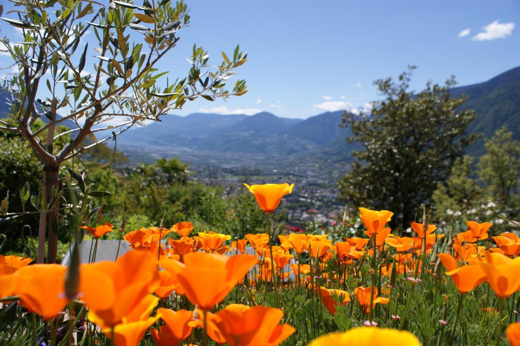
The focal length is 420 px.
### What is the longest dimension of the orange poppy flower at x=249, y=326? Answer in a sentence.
Judging from the image, the orange poppy flower at x=249, y=326 is about 0.066 m long.

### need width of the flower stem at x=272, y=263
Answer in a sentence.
The physical width of the flower stem at x=272, y=263 comes out to 0.002 m.

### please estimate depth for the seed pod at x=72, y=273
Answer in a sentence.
The seed pod at x=72, y=273 sits 0.224 m from the camera.

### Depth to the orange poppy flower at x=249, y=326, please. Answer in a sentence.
The distance from the camera to the orange poppy flower at x=249, y=326 is 0.289 m.

